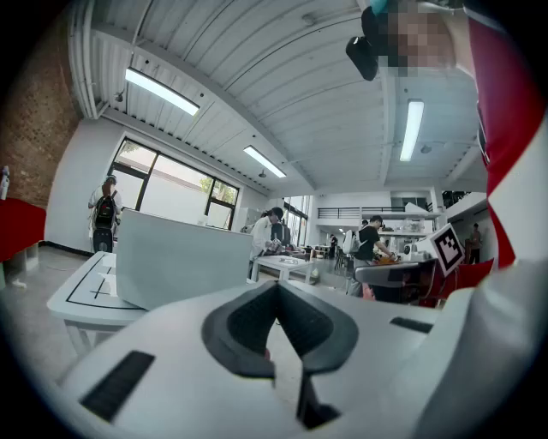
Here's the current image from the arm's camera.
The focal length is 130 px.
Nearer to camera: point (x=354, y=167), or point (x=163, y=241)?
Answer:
Point (x=163, y=241)
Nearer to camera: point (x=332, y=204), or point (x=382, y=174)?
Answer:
Point (x=382, y=174)
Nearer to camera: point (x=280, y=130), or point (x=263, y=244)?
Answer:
Point (x=263, y=244)
